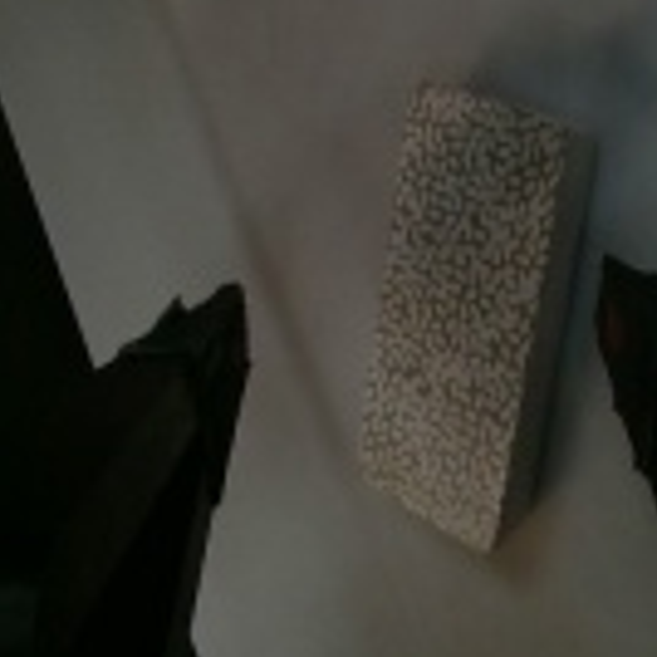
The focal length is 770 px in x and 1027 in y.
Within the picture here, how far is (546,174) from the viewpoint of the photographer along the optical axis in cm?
15.6

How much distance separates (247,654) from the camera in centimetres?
23.9

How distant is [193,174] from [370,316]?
0.068 metres

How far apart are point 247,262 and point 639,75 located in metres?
0.115

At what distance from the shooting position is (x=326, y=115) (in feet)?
0.676

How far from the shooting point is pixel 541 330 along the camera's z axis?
0.542 feet

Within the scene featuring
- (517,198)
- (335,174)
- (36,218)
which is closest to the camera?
(517,198)

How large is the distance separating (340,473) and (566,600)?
0.210 ft

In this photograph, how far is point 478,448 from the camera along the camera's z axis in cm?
17.1

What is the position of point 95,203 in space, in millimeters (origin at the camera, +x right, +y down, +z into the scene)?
(-77, -31, 259)

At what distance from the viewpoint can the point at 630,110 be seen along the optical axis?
0.163m

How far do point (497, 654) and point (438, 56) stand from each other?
0.367ft

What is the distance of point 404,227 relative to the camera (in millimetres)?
176

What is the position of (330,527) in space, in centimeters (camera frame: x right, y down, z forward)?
(0.1, 4.1, 21.8)

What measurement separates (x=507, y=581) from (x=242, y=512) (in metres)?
0.082

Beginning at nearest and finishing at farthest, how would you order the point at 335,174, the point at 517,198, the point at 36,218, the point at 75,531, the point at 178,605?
the point at 75,531 < the point at 178,605 < the point at 517,198 < the point at 335,174 < the point at 36,218

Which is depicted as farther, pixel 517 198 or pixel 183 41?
pixel 183 41

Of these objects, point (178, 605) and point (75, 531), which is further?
point (178, 605)

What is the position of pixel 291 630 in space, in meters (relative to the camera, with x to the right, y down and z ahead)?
(-0.010, 0.064, 0.229)

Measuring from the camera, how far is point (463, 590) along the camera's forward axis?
19.7 centimetres

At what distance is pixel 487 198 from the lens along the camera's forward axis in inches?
6.45

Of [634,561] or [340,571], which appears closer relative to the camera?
[634,561]

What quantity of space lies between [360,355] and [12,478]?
12.7 centimetres
